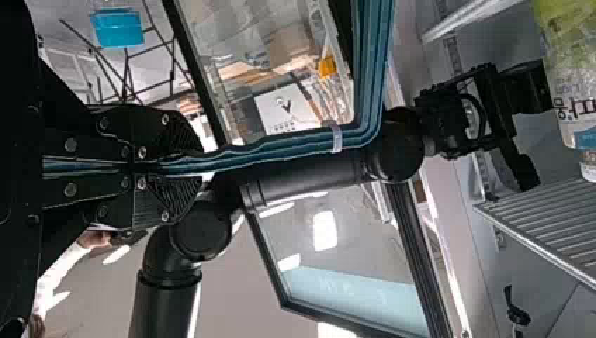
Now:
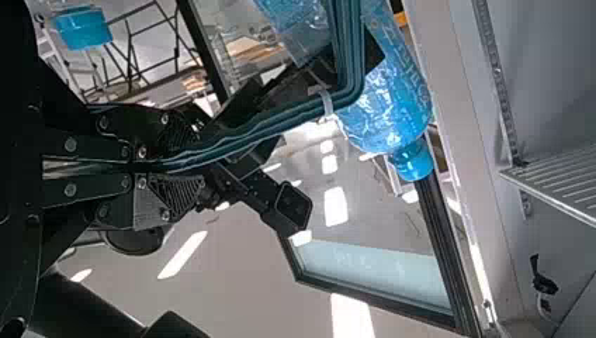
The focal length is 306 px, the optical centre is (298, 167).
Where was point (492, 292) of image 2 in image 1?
[470, 320]
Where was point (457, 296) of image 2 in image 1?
[437, 325]
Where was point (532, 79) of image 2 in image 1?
hidden
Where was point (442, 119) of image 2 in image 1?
hidden
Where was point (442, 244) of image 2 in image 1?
[421, 273]
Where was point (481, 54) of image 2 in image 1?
hidden
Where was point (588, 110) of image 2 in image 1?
[551, 151]
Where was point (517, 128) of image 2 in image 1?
[489, 165]
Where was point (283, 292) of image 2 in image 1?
[268, 318]
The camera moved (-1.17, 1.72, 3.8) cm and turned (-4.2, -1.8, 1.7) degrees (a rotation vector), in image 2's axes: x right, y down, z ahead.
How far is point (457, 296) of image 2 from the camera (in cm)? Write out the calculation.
In image 1: (437, 325)
Lens distortion: small
Without the rotation = (437, 325) rotated by (4.2, 1.8, -1.7) degrees = (448, 295)
Parallax in x = 448 - 457 = -9 px, too small to triangulate
Depth ~ 94.6 cm
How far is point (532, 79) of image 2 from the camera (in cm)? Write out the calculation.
In image 1: hidden, so can't triangulate
Depth ~ 67.6 cm
